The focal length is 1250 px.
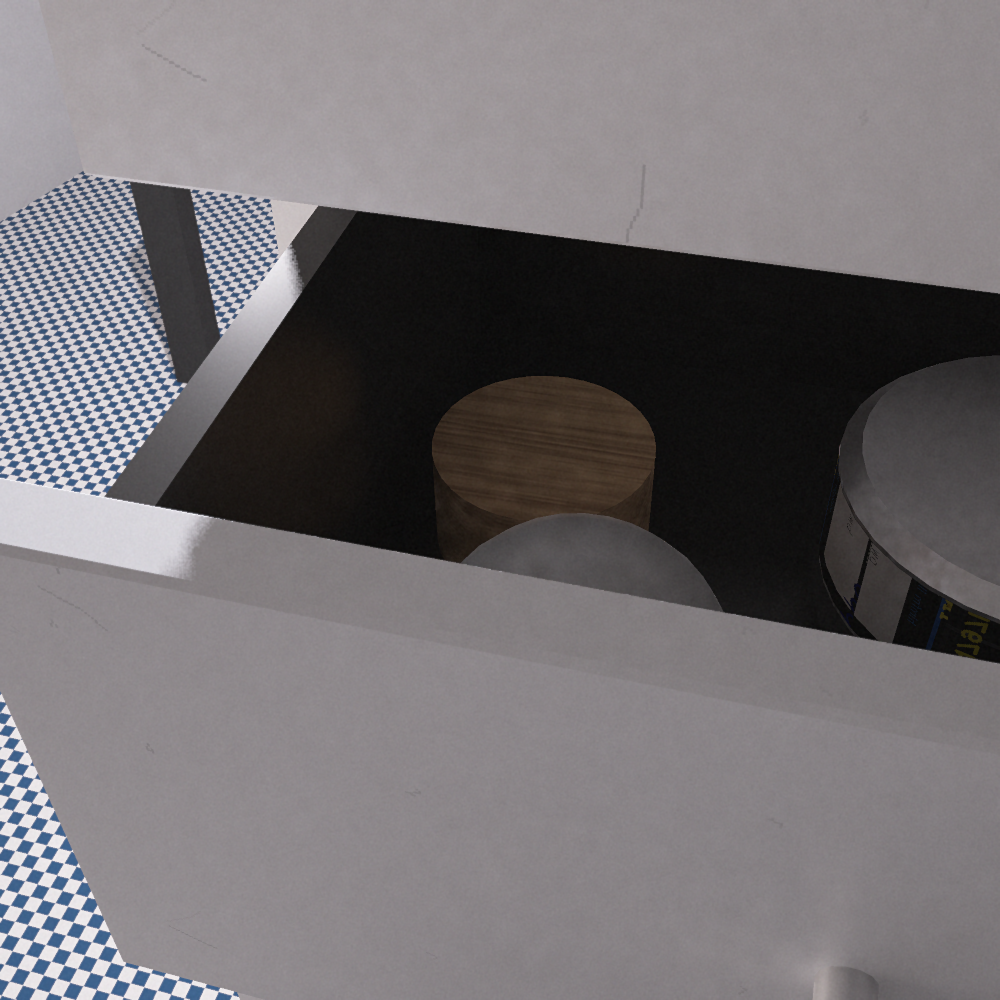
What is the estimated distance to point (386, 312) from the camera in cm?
26.5

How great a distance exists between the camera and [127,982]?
5.144 feet

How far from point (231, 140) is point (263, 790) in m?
0.08

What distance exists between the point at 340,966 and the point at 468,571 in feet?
0.28

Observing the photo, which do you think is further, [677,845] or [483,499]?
[483,499]

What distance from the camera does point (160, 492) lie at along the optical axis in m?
0.18

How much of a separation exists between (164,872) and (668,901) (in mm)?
79

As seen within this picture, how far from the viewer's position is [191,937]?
20.3 centimetres

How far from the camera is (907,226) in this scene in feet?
0.46

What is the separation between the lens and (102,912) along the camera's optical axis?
206 millimetres

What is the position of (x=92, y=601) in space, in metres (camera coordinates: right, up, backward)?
(-0.048, -0.012, -0.147)

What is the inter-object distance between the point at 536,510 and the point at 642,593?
5.9cm

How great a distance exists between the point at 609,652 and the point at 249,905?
8.8 centimetres

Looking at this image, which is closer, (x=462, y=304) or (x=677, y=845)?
(x=677, y=845)

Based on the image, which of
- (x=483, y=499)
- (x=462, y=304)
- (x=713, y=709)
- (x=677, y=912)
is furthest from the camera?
(x=462, y=304)

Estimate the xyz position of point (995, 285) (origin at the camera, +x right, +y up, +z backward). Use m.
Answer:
(0.056, 0.024, -0.142)

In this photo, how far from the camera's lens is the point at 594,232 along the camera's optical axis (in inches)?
5.93

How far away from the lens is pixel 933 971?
0.499 feet

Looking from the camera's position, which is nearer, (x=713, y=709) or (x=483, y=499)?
(x=713, y=709)

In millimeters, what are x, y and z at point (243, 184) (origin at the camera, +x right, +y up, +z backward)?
(-33, 40, -160)

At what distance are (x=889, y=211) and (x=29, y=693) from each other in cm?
12.2

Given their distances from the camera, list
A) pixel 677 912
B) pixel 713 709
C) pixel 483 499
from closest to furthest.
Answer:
pixel 713 709 < pixel 677 912 < pixel 483 499

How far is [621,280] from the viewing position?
0.33m
